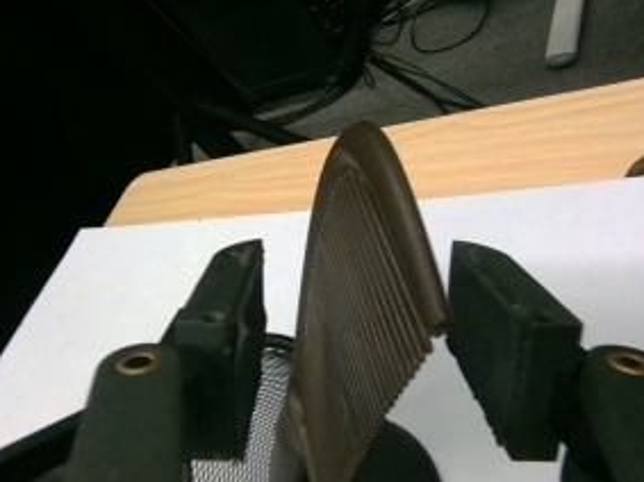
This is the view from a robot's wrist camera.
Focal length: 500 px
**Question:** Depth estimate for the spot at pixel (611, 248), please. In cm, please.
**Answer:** 23.6 cm

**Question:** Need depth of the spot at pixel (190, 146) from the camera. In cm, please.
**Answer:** 150.8 cm

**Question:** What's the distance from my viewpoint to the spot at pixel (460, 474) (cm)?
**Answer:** 21.4 cm

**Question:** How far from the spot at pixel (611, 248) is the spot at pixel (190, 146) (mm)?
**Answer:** 1413 mm

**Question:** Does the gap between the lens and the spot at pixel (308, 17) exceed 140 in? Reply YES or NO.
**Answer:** NO

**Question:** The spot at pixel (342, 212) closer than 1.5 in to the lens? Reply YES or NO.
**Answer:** NO

